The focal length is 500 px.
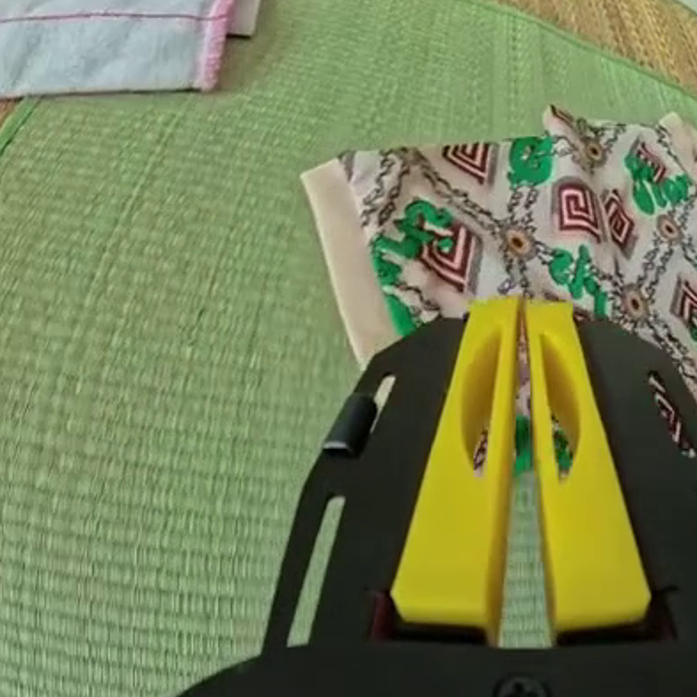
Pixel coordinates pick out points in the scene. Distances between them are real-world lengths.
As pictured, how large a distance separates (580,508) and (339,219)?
0.251 meters

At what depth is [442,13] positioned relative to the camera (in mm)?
410

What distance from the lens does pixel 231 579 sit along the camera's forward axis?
0.699ft

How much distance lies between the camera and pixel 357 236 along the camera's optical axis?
29.1cm

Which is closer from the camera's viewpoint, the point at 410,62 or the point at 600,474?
the point at 600,474

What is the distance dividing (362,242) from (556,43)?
35.1cm

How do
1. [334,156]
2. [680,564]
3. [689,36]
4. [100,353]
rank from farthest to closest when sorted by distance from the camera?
[689,36] → [334,156] → [100,353] → [680,564]

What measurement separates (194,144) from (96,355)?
0.466 feet

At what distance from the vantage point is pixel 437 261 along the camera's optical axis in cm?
29.0

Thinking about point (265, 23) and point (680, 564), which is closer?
point (680, 564)

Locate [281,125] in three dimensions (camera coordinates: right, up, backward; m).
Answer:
(-0.052, 0.145, -0.320)

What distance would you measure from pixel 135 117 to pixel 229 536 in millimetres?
258

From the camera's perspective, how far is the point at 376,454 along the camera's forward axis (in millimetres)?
86

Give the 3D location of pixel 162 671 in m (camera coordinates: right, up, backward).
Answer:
(-0.093, -0.139, -0.197)

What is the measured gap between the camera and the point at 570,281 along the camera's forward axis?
0.296m

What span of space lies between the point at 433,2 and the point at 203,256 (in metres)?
0.347

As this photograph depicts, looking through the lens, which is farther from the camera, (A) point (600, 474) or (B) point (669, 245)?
(B) point (669, 245)

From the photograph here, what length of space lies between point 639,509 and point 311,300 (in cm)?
22.5

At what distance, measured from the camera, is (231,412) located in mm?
245

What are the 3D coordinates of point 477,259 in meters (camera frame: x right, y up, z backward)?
(0.078, 0.054, -0.295)

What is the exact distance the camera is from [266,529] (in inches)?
8.81

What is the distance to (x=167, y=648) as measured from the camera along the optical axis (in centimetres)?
20.1

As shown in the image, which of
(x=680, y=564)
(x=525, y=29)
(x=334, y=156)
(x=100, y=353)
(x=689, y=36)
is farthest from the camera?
(x=689, y=36)
